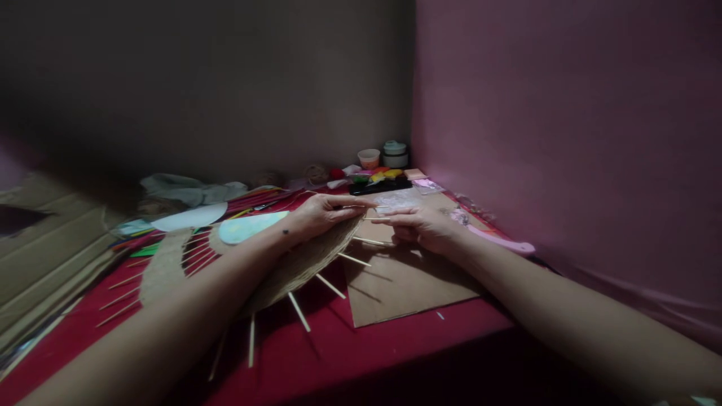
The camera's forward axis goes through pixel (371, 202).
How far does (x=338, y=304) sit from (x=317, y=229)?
0.429 ft

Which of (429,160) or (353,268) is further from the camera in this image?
(429,160)

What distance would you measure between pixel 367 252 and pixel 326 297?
94 millimetres

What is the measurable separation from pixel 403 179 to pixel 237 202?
43.9 cm

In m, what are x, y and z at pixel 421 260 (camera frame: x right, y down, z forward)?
(0.074, 0.113, 0.263)

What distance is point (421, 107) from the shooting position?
15.99 inches

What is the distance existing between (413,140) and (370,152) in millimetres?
128

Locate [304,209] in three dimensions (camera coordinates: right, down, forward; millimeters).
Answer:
(-79, 11, 214)

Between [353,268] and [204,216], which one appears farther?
[204,216]

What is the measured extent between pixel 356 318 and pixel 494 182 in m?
0.334

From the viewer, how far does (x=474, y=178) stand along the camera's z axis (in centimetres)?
32.9

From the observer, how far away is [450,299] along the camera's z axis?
21.5 cm

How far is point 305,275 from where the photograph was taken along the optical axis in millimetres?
213

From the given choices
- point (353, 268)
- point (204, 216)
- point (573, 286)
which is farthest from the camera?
point (204, 216)

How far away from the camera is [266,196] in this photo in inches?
18.61

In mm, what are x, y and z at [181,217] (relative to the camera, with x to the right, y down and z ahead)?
(-412, 43, 391)

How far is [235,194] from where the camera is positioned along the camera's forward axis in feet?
1.583

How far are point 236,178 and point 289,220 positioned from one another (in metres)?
0.411

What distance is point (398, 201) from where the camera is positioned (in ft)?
1.318

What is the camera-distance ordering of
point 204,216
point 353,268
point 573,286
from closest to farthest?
point 573,286 < point 353,268 < point 204,216

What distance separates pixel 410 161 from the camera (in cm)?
54.3

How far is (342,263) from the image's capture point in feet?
0.885

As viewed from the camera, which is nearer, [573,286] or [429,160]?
[573,286]
